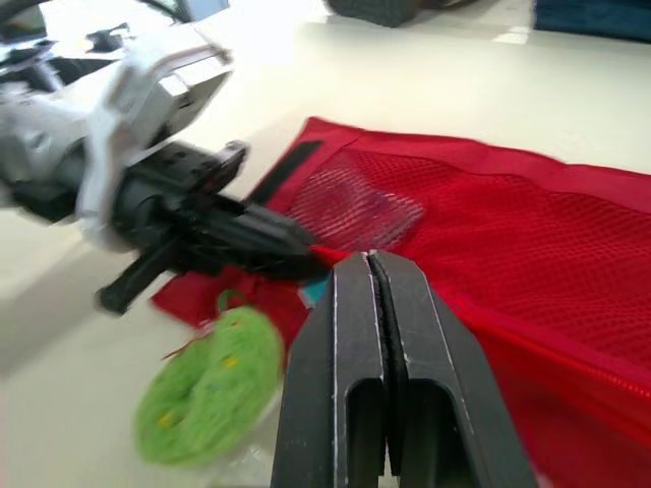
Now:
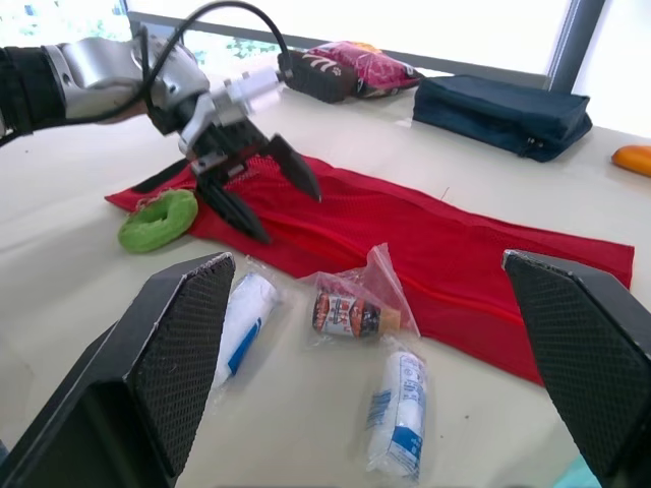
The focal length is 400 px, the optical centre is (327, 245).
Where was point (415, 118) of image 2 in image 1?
[537, 25]
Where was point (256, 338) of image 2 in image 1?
out of view
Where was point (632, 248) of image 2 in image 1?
out of view
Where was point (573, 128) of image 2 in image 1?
out of view
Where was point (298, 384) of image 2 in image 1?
out of view
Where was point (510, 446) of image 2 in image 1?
out of view
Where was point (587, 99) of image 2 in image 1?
out of view
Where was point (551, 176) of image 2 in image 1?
out of view
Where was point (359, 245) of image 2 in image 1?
hidden
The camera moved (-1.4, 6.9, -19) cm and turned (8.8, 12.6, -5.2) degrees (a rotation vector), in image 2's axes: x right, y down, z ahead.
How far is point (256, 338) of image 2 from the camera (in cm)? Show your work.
Match in image 1: out of view, so can't triangulate
Estimated depth ≈ 28.4 cm
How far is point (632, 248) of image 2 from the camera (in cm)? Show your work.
Match in image 1: out of view, so can't triangulate
Estimated depth ≈ 36.3 cm
